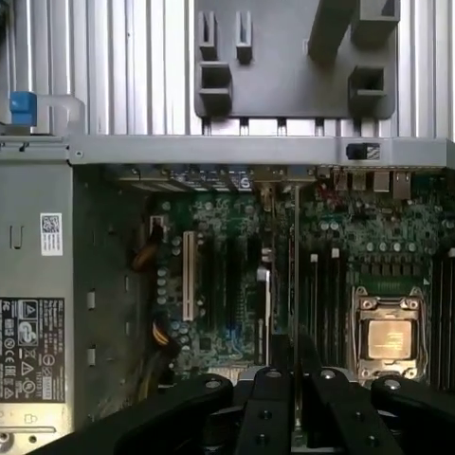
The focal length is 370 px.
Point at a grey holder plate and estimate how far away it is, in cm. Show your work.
Location: (257, 71)
Edges: (195, 59), (395, 59)
Span in pixels = 395 - 195 = 200 px
Real span ≈ 20.4 cm
Depth = focal length × real span / span in pixels = 370 × 20.4 / 200 = 37.7 cm
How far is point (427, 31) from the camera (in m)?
0.39
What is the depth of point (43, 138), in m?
0.22
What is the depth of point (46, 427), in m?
0.23
